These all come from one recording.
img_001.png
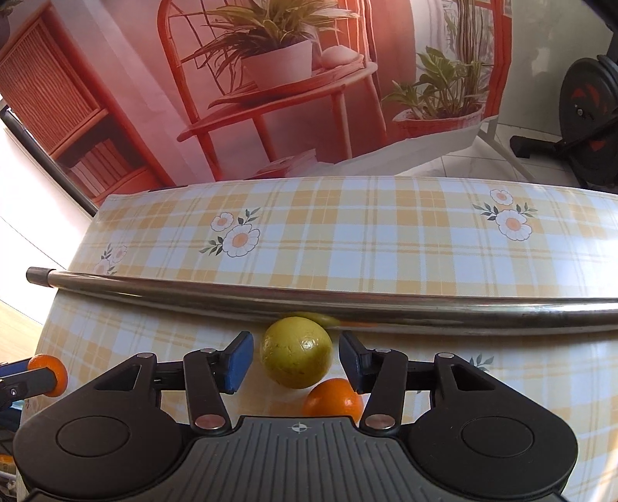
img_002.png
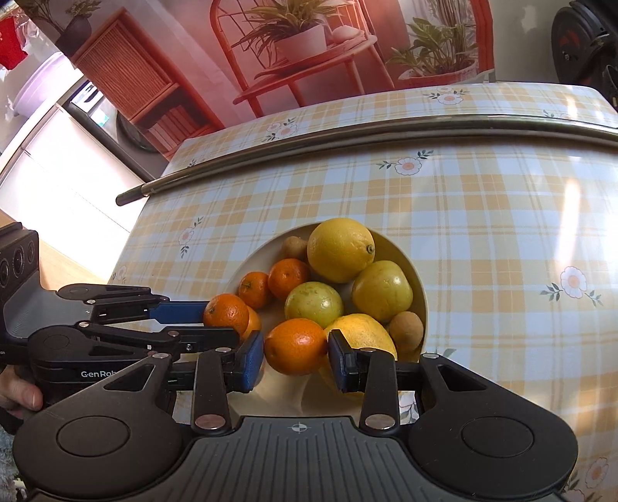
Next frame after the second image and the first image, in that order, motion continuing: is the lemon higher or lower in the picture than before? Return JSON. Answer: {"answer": "lower"}
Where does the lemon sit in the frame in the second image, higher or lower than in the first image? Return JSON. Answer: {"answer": "higher"}
